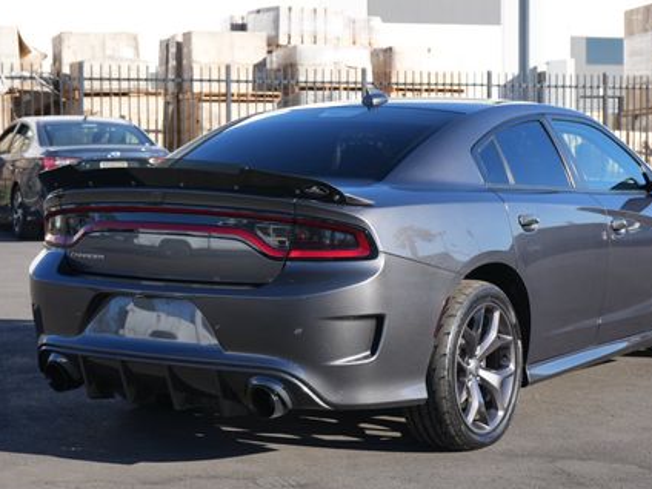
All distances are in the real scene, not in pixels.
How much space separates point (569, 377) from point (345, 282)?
2.78 meters

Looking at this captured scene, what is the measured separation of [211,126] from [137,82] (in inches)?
58.7

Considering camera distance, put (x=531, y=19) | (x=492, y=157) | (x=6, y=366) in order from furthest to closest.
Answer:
1. (x=531, y=19)
2. (x=6, y=366)
3. (x=492, y=157)

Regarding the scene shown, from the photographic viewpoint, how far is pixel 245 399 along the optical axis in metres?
5.57

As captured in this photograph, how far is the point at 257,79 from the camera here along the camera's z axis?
25.6 meters

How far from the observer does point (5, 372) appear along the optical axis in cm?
801

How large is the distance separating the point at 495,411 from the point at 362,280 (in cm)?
111

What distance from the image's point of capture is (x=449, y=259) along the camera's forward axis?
19.3 feet

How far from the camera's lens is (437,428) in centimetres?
594

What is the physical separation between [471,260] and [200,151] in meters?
1.56

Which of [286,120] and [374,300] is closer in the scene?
[374,300]

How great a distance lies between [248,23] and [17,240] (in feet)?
40.6

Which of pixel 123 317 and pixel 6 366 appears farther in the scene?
pixel 6 366

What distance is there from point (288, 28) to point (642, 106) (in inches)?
285

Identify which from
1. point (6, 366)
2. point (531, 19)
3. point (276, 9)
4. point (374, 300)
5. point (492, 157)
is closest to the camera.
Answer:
point (374, 300)

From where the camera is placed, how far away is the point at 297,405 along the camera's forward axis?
5533mm

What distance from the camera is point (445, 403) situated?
587 cm

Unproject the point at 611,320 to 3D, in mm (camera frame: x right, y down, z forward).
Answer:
(1406, 375, 7142)

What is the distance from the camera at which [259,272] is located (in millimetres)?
5579

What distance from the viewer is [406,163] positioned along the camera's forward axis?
6133mm

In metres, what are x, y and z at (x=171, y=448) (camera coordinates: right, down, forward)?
(-0.66, 0.86, 6.17)

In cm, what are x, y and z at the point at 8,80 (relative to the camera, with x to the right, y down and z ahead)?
(-535, -276, 2473)

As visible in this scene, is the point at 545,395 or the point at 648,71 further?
the point at 648,71
